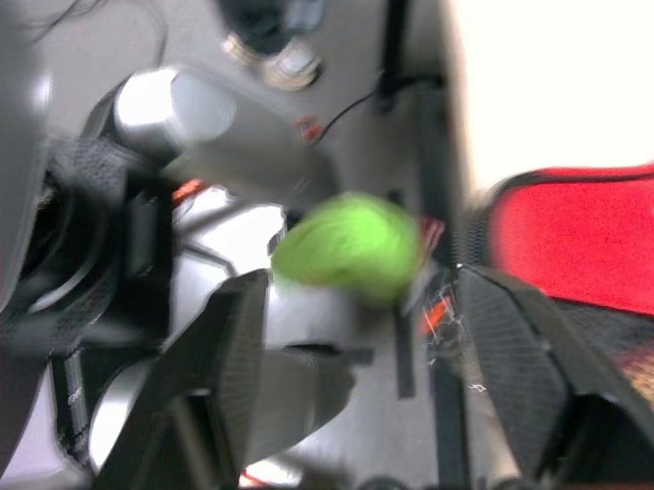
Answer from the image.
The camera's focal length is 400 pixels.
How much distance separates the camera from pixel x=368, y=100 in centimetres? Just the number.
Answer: 98.5
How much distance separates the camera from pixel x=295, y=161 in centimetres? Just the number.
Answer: 41.3
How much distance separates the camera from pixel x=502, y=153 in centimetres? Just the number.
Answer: 19.3
